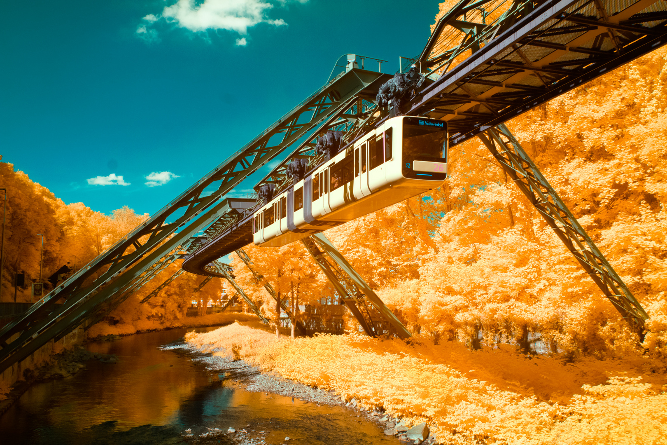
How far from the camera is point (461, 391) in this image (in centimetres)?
1394

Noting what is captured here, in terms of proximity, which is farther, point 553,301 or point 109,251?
point 109,251

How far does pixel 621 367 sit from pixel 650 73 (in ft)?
32.6

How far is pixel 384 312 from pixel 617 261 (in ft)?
37.7

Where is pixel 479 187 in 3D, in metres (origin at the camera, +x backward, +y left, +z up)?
(-20.44, -7.40, 1.76)

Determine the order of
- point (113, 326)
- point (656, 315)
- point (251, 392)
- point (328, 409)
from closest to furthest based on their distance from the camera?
point (656, 315), point (328, 409), point (251, 392), point (113, 326)

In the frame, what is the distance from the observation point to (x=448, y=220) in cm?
2012

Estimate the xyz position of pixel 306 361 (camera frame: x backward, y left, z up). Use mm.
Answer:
(-23078, 1568, -7959)

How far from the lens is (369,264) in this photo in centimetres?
2536

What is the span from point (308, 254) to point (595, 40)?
2311 centimetres

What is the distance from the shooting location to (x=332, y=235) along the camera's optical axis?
2716cm

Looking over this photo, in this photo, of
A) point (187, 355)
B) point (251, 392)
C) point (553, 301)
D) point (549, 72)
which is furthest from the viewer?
point (187, 355)

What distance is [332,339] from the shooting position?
1021 inches

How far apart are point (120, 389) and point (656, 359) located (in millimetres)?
24371

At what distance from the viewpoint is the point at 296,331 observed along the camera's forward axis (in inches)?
1369

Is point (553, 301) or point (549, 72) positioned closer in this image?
point (549, 72)

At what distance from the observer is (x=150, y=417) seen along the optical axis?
16.8 m

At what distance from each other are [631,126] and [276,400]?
61.0 ft

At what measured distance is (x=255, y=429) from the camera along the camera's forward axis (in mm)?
14898

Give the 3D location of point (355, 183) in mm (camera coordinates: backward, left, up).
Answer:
(-10750, -599, 1038)

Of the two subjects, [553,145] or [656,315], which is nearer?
[656,315]

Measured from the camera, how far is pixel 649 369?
1197cm

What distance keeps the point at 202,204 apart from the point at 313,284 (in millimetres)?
12953
